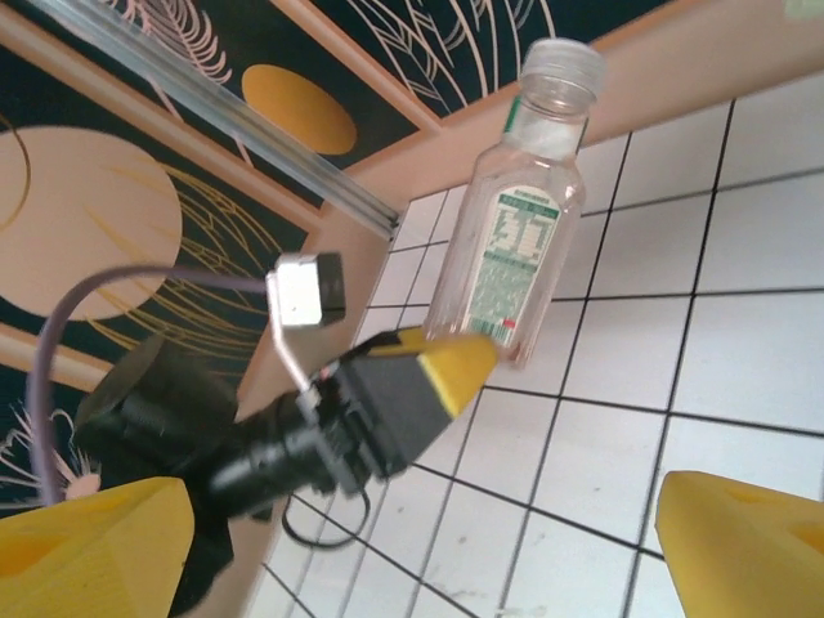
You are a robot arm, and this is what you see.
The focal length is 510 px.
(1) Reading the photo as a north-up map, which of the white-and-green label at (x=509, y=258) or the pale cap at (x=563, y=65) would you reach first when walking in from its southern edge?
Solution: the white-and-green label
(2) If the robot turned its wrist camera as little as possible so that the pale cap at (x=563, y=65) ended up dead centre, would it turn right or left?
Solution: right
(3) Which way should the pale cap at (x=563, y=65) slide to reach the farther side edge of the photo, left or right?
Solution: left
